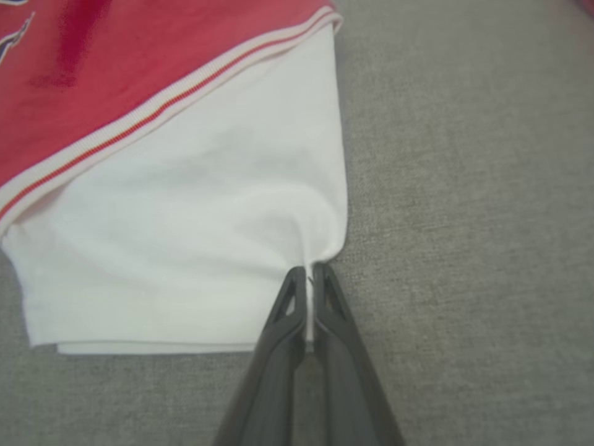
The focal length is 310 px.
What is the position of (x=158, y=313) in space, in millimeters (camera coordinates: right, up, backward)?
(-44, -28, -97)

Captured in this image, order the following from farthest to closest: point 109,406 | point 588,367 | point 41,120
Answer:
point 41,120 > point 109,406 > point 588,367

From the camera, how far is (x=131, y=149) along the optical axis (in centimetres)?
11.3

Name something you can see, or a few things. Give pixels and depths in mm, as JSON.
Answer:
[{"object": "garment", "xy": [188, 204], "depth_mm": 104}]

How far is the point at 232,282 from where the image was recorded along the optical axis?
95 mm

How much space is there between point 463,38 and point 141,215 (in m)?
0.134

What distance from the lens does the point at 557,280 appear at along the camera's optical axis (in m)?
0.075

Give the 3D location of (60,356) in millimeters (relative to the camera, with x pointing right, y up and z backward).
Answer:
(-78, -44, -100)

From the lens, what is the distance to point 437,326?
78 millimetres

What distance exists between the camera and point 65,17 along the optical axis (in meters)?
0.136

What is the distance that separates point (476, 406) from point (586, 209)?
6.0cm

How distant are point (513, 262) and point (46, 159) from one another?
160mm

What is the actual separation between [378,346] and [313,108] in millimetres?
76

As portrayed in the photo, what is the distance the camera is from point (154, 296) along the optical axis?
3.87 inches

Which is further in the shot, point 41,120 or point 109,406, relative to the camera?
point 41,120

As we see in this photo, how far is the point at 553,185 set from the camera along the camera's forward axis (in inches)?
3.28

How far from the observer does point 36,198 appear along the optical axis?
0.110 meters
